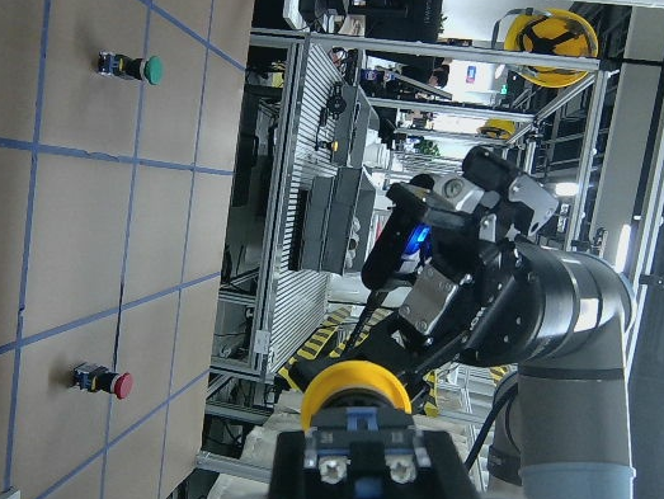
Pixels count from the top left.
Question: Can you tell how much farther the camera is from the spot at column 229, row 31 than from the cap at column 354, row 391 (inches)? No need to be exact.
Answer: 40

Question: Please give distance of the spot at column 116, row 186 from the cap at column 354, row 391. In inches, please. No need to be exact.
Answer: 31

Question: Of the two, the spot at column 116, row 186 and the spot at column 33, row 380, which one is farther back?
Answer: spot at column 116, row 186

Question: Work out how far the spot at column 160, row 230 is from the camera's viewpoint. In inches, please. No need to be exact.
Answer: 41

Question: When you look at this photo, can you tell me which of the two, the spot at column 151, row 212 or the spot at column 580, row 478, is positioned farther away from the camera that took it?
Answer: spot at column 151, row 212

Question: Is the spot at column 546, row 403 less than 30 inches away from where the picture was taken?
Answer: yes

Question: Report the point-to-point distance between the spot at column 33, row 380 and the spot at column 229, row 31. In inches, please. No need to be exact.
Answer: 31

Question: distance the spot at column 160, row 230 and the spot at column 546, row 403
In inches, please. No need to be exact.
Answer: 31

